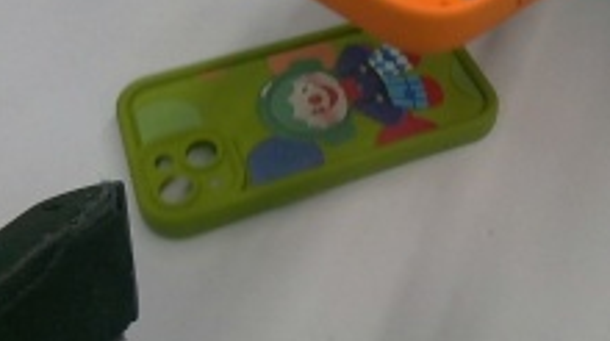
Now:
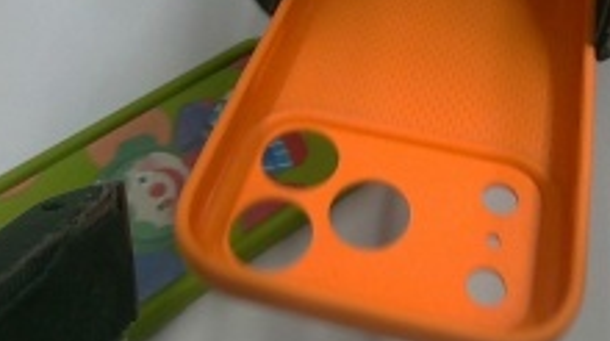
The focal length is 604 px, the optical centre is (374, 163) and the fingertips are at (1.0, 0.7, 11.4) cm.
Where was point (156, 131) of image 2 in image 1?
[323, 58]
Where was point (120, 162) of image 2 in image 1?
[291, 73]
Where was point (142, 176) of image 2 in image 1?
[305, 86]
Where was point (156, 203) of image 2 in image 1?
[312, 109]
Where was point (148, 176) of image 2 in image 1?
[309, 87]
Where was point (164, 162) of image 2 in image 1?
[325, 80]
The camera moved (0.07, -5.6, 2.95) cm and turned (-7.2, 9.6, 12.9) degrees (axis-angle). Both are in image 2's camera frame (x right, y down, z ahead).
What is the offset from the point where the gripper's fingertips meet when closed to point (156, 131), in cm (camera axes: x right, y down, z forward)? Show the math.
Same point in image 1: (323, 58)
Lens distortion: small
With the camera's turn undone = (323, 58) rotated by (7.2, -9.6, -12.9) degrees = (183, 0)
Parallax in y = 0 − 131 = -131 px
Pixels from centre = 0 − 163 = -163 px
Depth = (focal length × move down − pixels from centre × move ahead) / parallax = (604 × (-5.6) − (-163) × 2.95) / (-131) = (-3382.4 − (-480.85)) / (-131) = -2901.55 / (-131) = 22.1 cm
Right of the camera = (x − centre x) × depth / focal length = (156 − 374) × 22.1 / 604 = -8.0 cm
Down from the camera = (y − centre y) × depth / focal length = (131 − 163) × 22.1 / 604 = -1.2 cm
Offset = (right, down, depth) − fingertips = (-8.0, -1.2, 22.1) − (1.0, 0.7, 11.4) = (-9.0, -1.9, 10.7) cm
Would the fingertips close on that exact spot? no
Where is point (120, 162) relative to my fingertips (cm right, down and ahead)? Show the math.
Same point in image 1: (291, 73)
Lens distortion: small
With the camera's turn undone = (291, 73) rotated by (7.2, -9.6, -12.9) degrees = (153, 23)
Parallax in y = 23 − 162 = -139 px
Pixels from centre = 23 − 163 = -140 px
Depth = (focal length × move down − pixels from centre × move ahead) / parallax = (604 × (-5.6) − (-140) × 2.95) / (-139) = (-3382.4 − (-413)) / (-139) = -2969.4 / (-139) = 21.4 cm
Right of the camera = (x − centre x) × depth / focal length = (120 − 374) × 21.4 / 604 = -9.0 cm
Down from the camera = (y − centre y) × depth / focal length = (162 − 163) × 21.4 / 604 = 0.0 cm
Offset = (right, down, depth) − fingertips = (-9.0, 0.0, 21.4) − (1.0, 0.7, 11.4) = (-10.0, -0.7, 10.0) cm
Would the fingertips close on that exact spot? no
